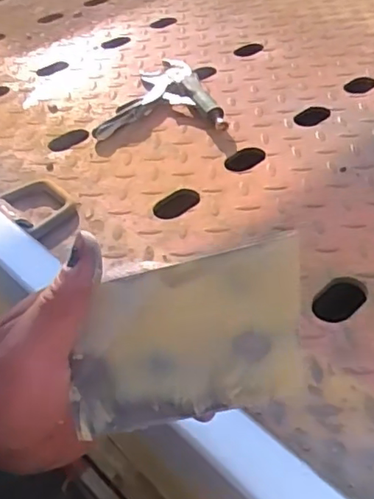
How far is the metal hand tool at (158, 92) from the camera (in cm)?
80.5
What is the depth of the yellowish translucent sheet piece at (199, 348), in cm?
29.1
